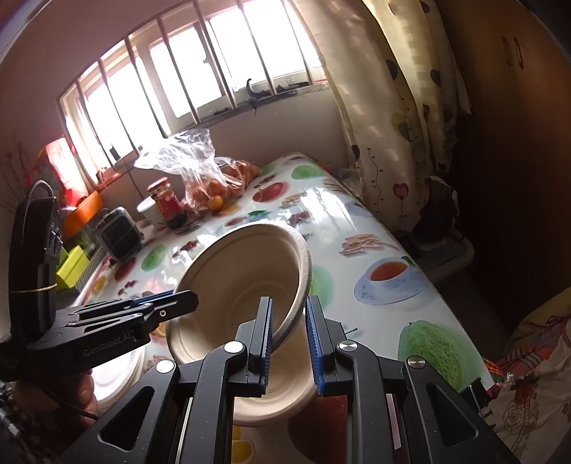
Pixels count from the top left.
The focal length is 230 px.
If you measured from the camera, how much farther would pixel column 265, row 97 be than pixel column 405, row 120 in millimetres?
248 millimeters
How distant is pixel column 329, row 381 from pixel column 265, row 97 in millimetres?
804 millimeters
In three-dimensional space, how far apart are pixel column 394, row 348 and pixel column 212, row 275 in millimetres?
188 millimeters
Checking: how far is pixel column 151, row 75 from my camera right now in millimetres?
592 millimeters
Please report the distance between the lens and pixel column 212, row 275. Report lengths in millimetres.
199 millimeters
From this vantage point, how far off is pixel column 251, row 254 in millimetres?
196 millimeters
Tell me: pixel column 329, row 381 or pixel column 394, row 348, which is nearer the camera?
pixel column 329, row 381
